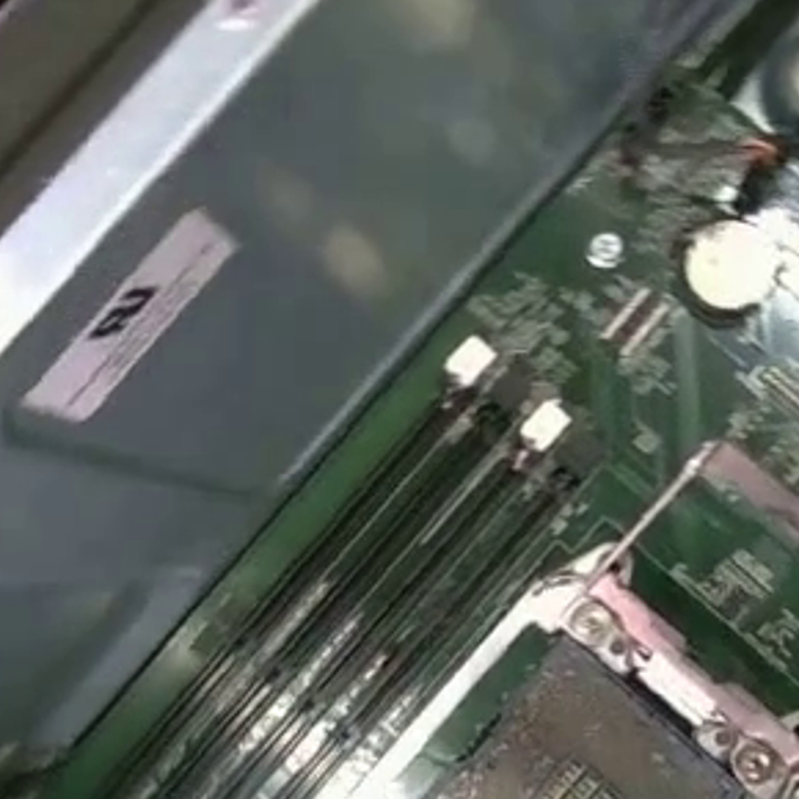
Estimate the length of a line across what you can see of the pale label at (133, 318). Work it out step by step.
Physical size: about 3.1 cm
Edge pixels: (49, 417), (217, 223)
Apparent size = sqrt((217 - 49)^2 + (417 - 223)^2) = 257 px
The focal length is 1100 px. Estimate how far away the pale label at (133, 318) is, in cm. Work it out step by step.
Distance = focal length * physical size / apparent size = 1100 * 3.1 / 257 = 13.3 cm
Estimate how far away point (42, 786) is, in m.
0.240
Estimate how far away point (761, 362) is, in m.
0.243
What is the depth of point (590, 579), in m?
0.238
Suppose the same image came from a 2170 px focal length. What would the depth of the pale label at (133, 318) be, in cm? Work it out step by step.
Distance = focal length * physical size / apparent size = 2170 * 3.1 / 257 = 26.2 cm
